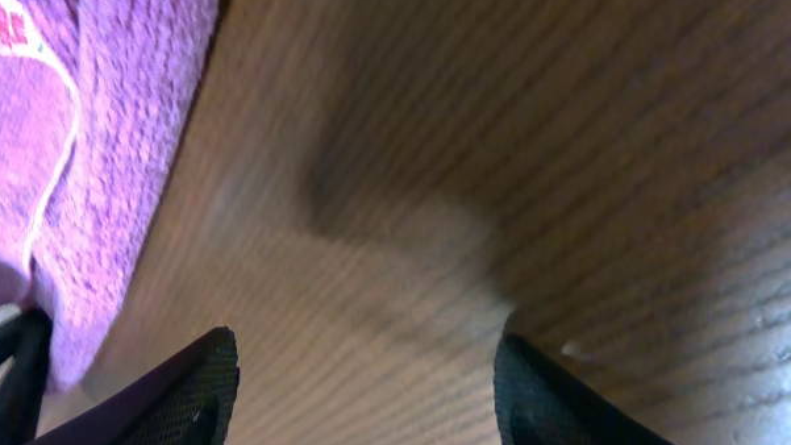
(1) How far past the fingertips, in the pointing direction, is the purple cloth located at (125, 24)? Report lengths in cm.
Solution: ~4.2 centimetres
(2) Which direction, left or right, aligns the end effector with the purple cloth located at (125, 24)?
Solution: Left
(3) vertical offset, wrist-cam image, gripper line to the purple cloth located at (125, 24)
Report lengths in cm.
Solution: Up by 6.9 centimetres
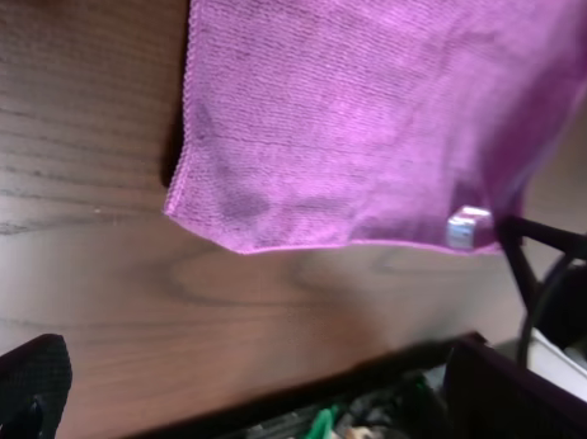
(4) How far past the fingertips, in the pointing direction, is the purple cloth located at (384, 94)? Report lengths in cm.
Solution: ~15.7 centimetres
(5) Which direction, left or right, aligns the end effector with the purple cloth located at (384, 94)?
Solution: Right
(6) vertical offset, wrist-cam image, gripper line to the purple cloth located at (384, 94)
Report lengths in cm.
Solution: Up by 3.1 centimetres
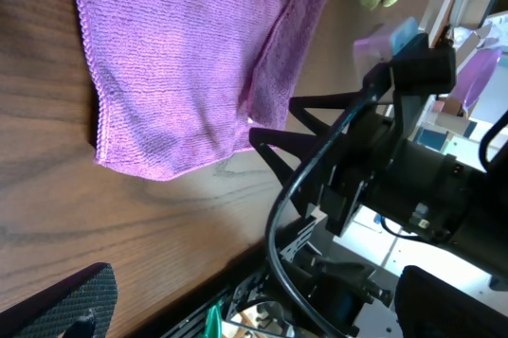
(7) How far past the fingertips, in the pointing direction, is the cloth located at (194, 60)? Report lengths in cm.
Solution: ~14.9 centimetres
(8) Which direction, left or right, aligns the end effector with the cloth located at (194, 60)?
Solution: Left
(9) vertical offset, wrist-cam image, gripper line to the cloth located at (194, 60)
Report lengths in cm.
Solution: Up by 4.8 centimetres
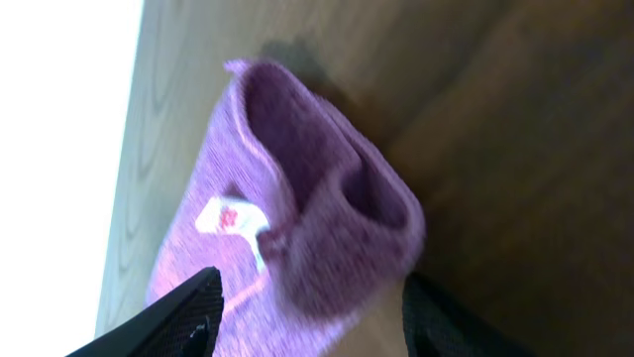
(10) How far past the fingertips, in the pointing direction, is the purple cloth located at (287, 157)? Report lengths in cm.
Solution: ~3.4 centimetres
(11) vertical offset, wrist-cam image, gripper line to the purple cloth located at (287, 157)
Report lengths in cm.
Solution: Up by 3.1 centimetres
